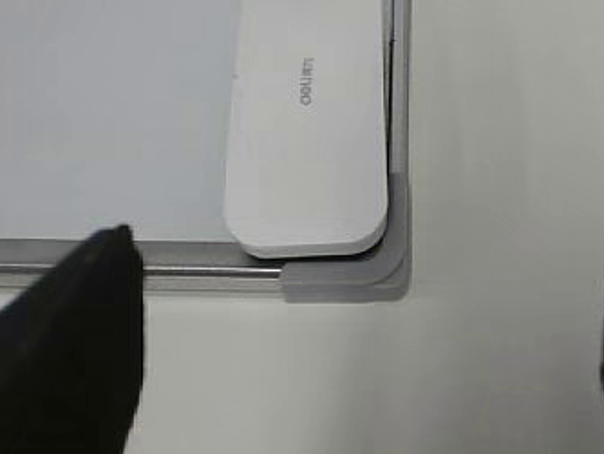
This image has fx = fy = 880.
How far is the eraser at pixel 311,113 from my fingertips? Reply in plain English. Straight-line range from the fingertips to the eraser at pixel 311,113: 228 millimetres.
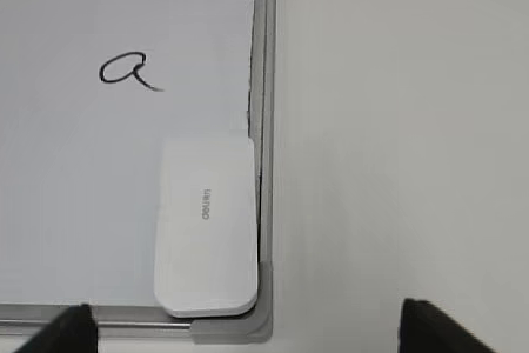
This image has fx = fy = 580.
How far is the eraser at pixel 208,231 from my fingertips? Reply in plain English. Straight-line range from the fingertips to the eraser at pixel 208,231: 228 millimetres.
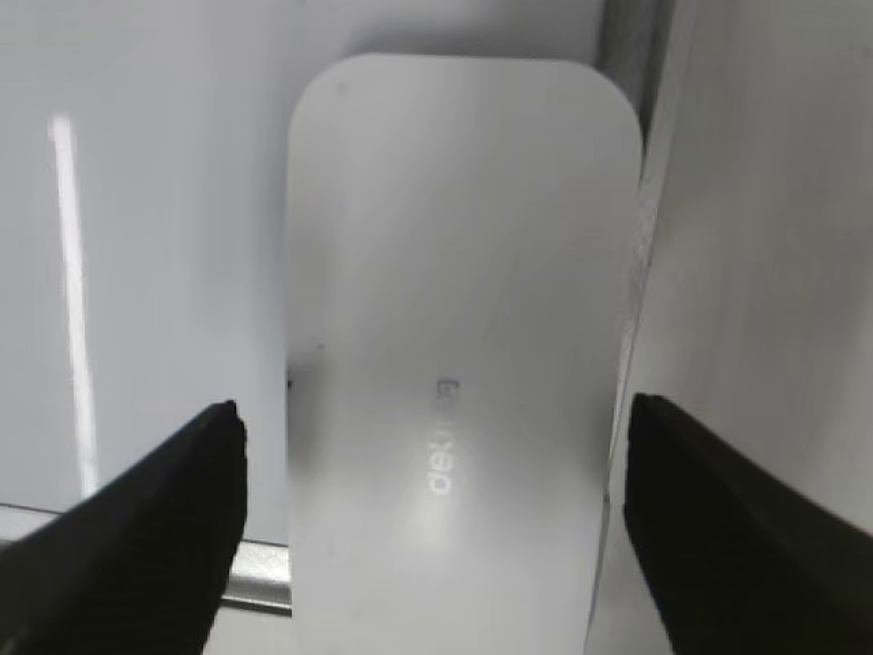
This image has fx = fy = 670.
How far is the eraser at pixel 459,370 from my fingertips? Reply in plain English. Straight-line range from the fingertips to the eraser at pixel 459,370: 14 millimetres.
